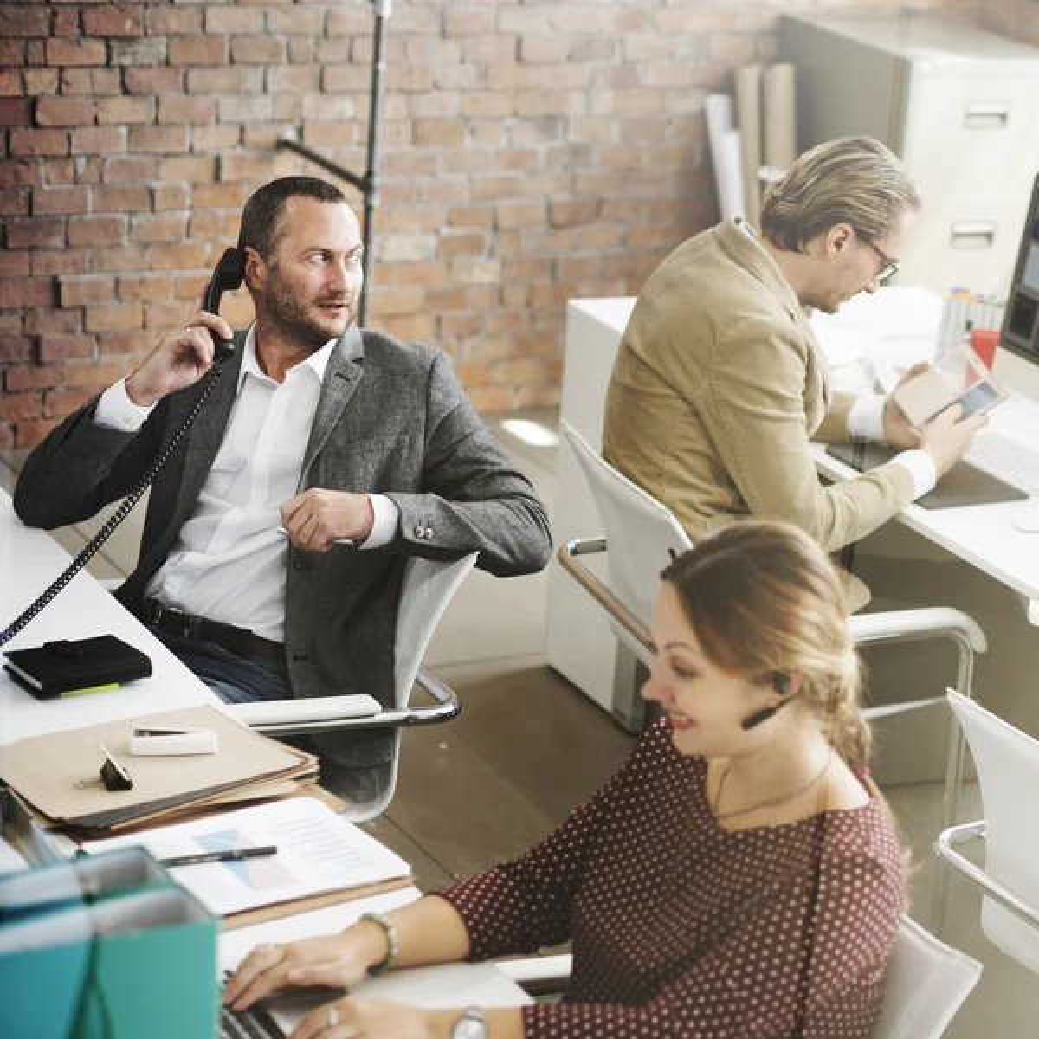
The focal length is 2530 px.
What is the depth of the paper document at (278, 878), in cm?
300.8
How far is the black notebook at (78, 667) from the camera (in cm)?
339.2
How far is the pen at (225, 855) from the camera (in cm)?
299.1
